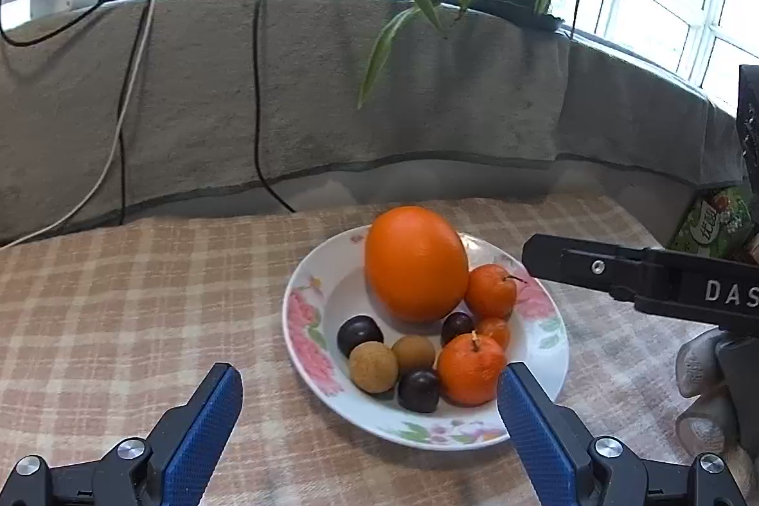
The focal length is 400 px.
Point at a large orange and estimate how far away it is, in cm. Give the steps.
Pixel: (414, 256)
Edge pixels: (416, 206), (416, 322)
Apparent size = 322 - 206 = 116 px
Real size ≈ 7.2 cm
Depth = focal length · real size / apparent size = 400 · 7.2 / 116 = 24.8 cm
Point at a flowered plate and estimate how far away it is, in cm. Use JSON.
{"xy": [325, 291], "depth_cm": 25.3}
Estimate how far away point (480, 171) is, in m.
0.42
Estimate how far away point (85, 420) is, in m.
0.17
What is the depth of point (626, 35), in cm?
113.9
